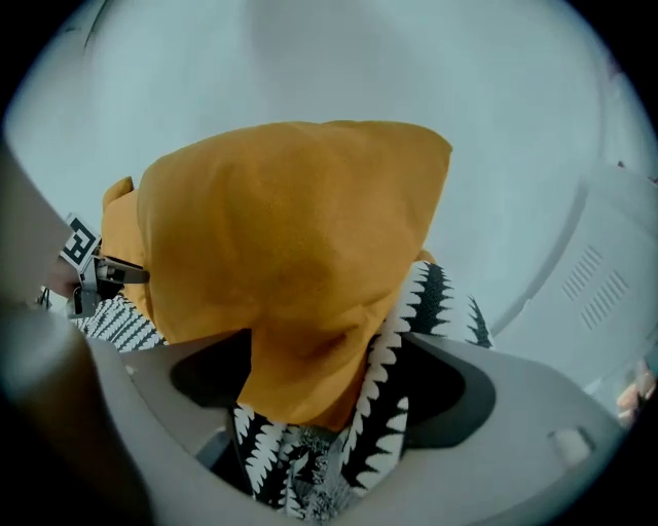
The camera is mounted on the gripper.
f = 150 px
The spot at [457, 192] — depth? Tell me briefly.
The z-distance from the camera to the spot at [457, 192] is 17.7 cm.
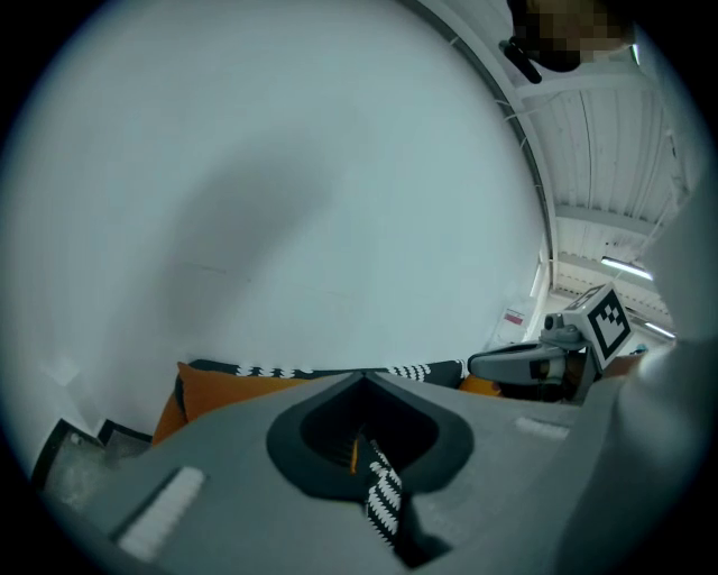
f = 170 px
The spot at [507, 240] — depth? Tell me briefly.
The z-distance from the camera to the spot at [507, 240] is 108.2 cm.
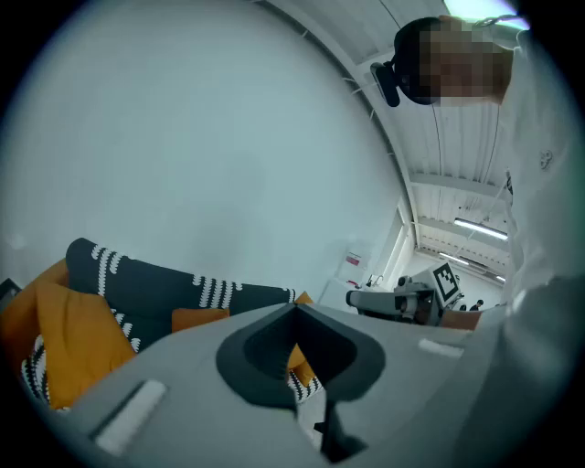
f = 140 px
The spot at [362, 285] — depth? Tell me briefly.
The z-distance from the camera to the spot at [362, 285] is 133.0 cm.
